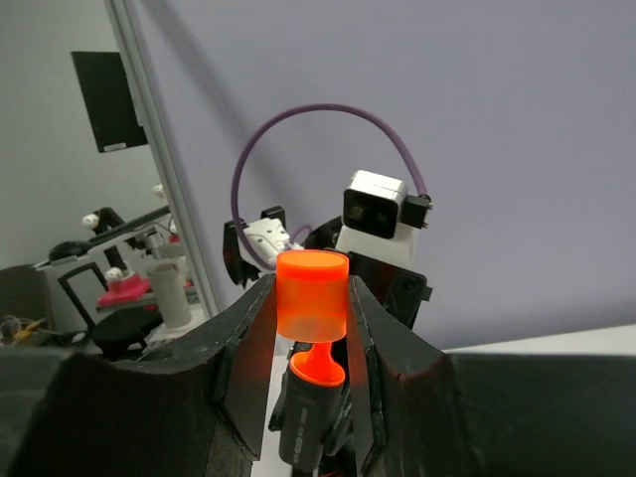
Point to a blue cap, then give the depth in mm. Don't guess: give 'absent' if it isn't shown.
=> absent
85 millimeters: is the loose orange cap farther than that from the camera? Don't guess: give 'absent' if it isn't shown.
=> yes
